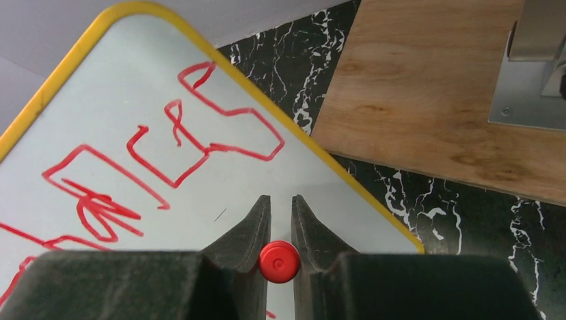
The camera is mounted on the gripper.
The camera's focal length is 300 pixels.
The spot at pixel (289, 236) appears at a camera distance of 201 mm.
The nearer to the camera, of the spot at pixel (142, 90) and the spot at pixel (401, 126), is the spot at pixel (142, 90).
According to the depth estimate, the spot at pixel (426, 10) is 338 mm from the camera.
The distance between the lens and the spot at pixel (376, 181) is 312 mm.
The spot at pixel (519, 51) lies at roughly 222 mm from the camera.
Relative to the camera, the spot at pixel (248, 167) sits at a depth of 178 mm.
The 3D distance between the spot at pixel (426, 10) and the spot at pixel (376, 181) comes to 207 mm.
